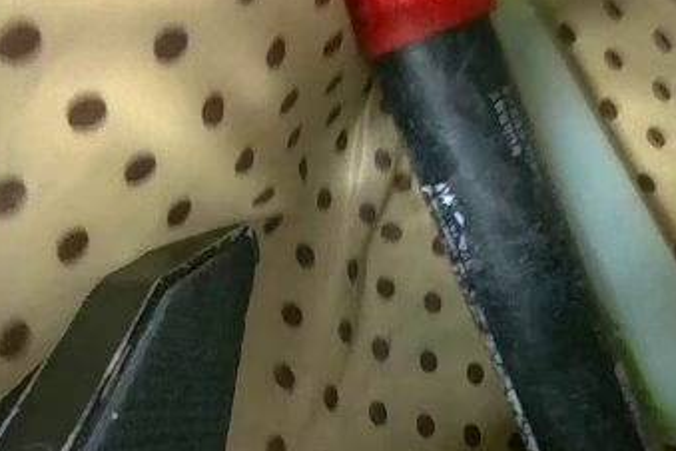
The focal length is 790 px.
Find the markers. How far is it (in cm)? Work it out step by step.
Location: (477, 220)
Edges: (433, 214), (547, 171)
Size in the image = √((547 − 433)² + (214 − 171)²) = 122 px
Physical size ≈ 1.8 cm
Distance from the camera = focal length × physical size ÷ size in the image = 790 × 1.8 ÷ 122 = 11.7 cm
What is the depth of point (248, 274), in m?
0.094
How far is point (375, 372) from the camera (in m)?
0.124
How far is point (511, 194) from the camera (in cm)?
11.1
